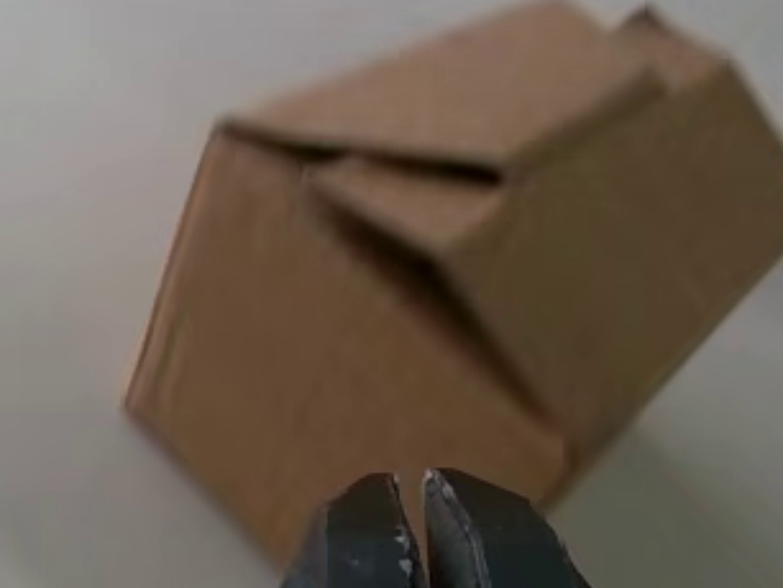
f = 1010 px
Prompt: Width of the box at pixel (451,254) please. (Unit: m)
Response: approximately 0.070 m

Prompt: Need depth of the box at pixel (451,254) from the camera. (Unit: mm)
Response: approximately 134 mm

